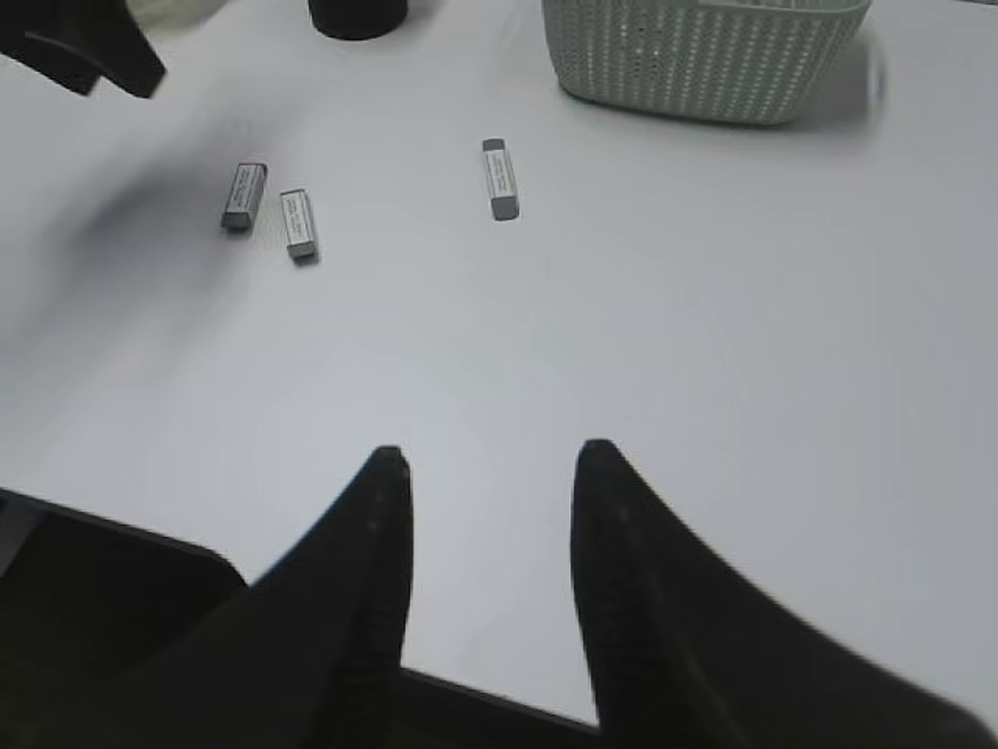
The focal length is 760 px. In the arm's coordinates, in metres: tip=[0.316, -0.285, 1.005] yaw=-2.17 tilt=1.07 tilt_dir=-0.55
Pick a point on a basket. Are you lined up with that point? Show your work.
Basket: at (702, 55)
Going straight down, the gripper lands at: (538, 745)
Offset right in the picture ≈ 0.117 m
Offset up in the picture ≈ 0.352 m
Picture right, in the arm's axes = (cos(yaw), sin(yaw)) = (cos(-2.17), sin(-2.17)) = (-0.564, -0.826)
Picture up, in the arm's axes = (-sin(yaw), cos(yaw)) = (0.826, -0.564)
Move = offset right * picture right + offset up * picture up = 0.117 * (-0.564, -0.826) + 0.352 * (0.826, -0.564) = (0.225, -0.295) m
Goal = tip + move = (0.316, -0.285) + (0.225, -0.295) = (0.541, -0.580) m
Length of the move = sqrt(0.225^2 + (-0.295)^2) = 0.371 m
Lined up (within 0.02 m)? 0.371 >= 0.02, so no
